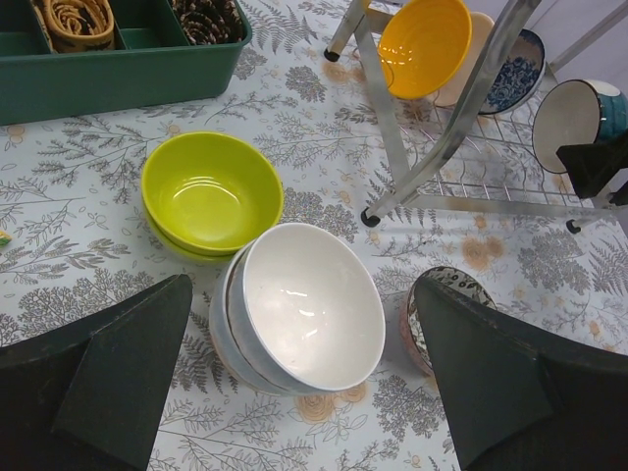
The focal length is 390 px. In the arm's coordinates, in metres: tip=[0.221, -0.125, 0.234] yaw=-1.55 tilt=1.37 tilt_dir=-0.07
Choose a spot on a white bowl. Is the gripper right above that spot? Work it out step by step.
White bowl: at (306, 313)
Going straight down, the gripper lands at: (239, 337)
Gap right in the picture ≈ 0.065 m
Gap up in the picture ≈ 0.035 m
Picture right, in the arm's axes = (cos(yaw), sin(yaw)) = (cos(-1.55), sin(-1.55)) = (0.021, -1.000)
Picture up, in the arm's axes = (-sin(yaw), cos(yaw)) = (1.000, 0.021)
Move = gap right × picture right + gap up × picture up = 0.065 × (0.021, -1.000) + 0.035 × (1.000, 0.021) = (0.036, -0.064) m
Target = tip + move = (0.221, -0.125) + (0.036, -0.064) = (0.257, -0.189) m
Length of the move = √(0.036² + (-0.064)²) = 0.073 m
Lined up (within 0.02 m)? 0.073 ≥ 0.02, so no
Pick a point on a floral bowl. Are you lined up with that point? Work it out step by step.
Floral bowl: at (452, 277)
Going straight down, the gripper lands at: (239, 337)
Gap right in the picture ≈ 0.236 m
Gap up in the picture ≈ 0.097 m
Picture right, in the arm's axes = (cos(yaw), sin(yaw)) = (cos(-1.55), sin(-1.55)) = (0.021, -1.000)
Picture up, in the arm's axes = (-sin(yaw), cos(yaw)) = (1.000, 0.021)
Move = gap right × picture right + gap up × picture up = 0.236 × (0.021, -1.000) + 0.097 × (1.000, 0.021) = (0.102, -0.234) m
Target = tip + move = (0.221, -0.125) + (0.102, -0.234) = (0.323, -0.359) m
Length of the move = √(0.102² + (-0.234)²) = 0.255 m
Lined up (within 0.02 m)? 0.255 ≥ 0.02, so no
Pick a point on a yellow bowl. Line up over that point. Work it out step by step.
Yellow bowl: at (426, 38)
Going straight down, the gripper lands at: (239, 337)
Gap right in the picture ≈ 0.203 m
Gap up in the picture ≈ 0.386 m
Picture right, in the arm's axes = (cos(yaw), sin(yaw)) = (cos(-1.55), sin(-1.55)) = (0.021, -1.000)
Picture up, in the arm's axes = (-sin(yaw), cos(yaw)) = (1.000, 0.021)
Move = gap right × picture right + gap up × picture up = 0.203 × (0.021, -1.000) + 0.386 × (1.000, 0.021) = (0.390, -0.195) m
Target = tip + move = (0.221, -0.125) + (0.390, -0.195) = (0.611, -0.320) m
Length of the move = √(0.390² + (-0.195)²) = 0.436 m
Lined up before moving (within 0.02 m)? 0.436 ≥ 0.02, so no
